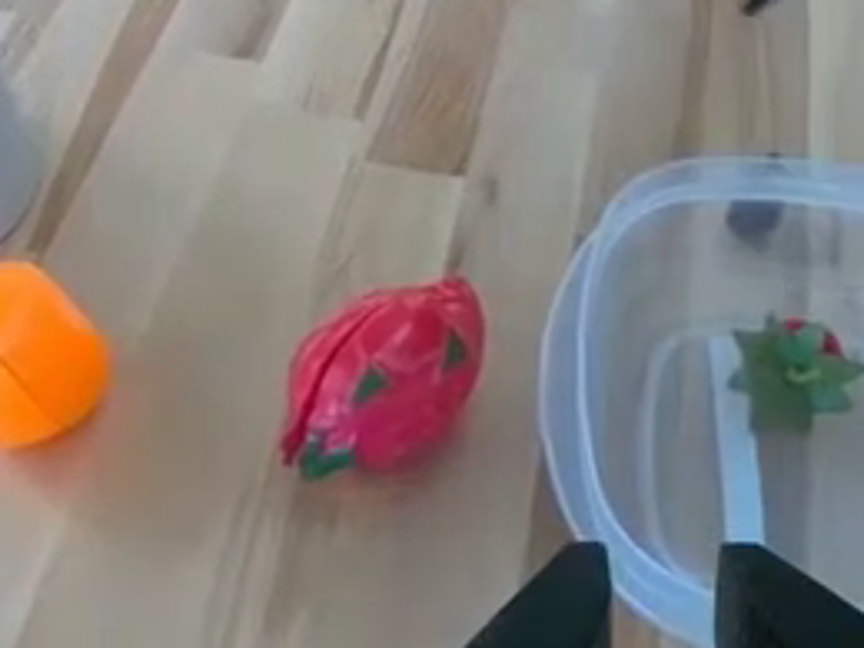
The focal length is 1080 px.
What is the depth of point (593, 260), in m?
0.384
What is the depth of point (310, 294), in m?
0.365
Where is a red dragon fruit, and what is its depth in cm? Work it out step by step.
Position in the image: (387, 363)
Endpoints: (292, 393), (479, 364)
Apparent size = sqrt((479 - 292)**2 + (393 - 364)**2) = 189 px
Actual size ~ 5.4 cm
Depth = focal length * actual size / apparent size = 1080 * 5.4 / 189 = 30.9 cm
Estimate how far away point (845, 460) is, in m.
0.353
